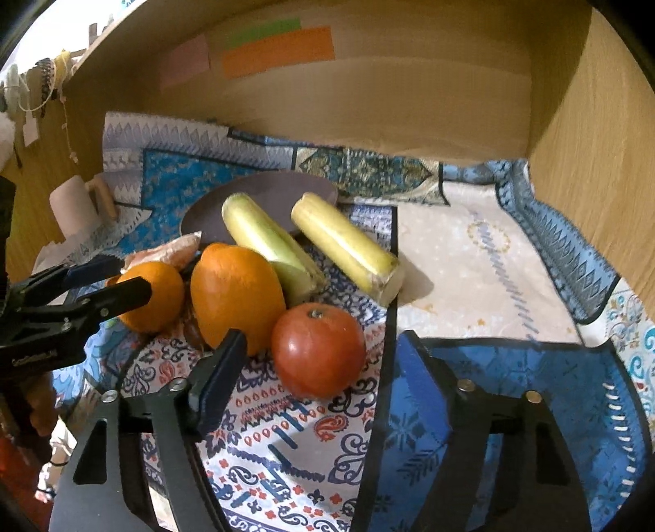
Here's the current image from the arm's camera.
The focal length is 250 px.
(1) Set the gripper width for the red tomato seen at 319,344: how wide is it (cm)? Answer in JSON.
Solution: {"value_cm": 4.5}
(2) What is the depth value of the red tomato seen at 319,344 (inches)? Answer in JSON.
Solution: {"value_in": 4.2}
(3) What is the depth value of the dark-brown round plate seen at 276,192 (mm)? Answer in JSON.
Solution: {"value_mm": 335}
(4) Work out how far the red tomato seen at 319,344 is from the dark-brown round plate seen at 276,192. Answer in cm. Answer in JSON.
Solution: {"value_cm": 27.4}
